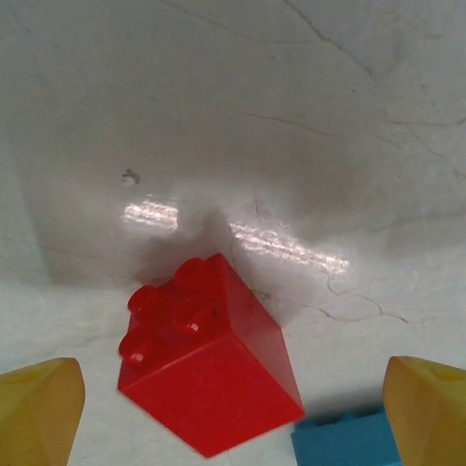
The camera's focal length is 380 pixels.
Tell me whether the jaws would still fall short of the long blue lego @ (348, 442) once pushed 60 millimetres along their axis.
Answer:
No
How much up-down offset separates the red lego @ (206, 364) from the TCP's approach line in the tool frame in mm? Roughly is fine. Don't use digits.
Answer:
Eight millimetres up
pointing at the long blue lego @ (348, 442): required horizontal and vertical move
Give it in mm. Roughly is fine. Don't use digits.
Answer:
Forty-three millimetres to the right, then fifty-eight millimetres down
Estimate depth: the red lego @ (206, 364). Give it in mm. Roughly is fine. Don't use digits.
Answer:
Eighty-six millimetres
